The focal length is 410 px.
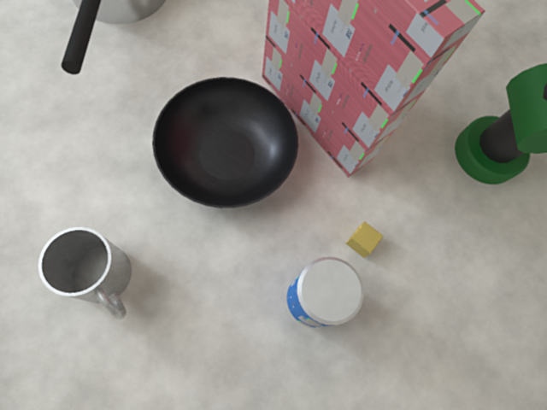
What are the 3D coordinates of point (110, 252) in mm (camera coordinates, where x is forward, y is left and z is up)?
(454, 181, -53)

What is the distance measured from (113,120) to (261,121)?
0.22 metres

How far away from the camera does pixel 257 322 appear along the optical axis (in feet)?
1.75

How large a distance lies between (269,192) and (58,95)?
35.7 cm

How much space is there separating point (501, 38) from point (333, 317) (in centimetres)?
59.7

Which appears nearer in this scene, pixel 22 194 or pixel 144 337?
pixel 144 337

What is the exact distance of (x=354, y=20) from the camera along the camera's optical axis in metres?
0.40

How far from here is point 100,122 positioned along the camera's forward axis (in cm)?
60.2

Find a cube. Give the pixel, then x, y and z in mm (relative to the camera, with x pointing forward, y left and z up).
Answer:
(364, 239), at (547, -122, -46)

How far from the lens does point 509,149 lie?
0.56 meters

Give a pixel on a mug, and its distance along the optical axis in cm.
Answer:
(84, 266), 53.3 cm

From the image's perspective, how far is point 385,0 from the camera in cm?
35.0

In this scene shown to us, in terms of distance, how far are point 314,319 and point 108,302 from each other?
226mm

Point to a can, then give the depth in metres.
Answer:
(326, 293), 0.443 metres

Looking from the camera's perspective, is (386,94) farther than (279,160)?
No

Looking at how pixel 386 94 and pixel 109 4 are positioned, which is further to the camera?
pixel 109 4

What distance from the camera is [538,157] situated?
64.6 cm

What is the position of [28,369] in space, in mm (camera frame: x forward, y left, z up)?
(495, 296, -199)

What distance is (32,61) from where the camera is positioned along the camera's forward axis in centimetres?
62.3

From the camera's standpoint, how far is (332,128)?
55.8 centimetres

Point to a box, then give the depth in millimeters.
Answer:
[359,65], 430 millimeters
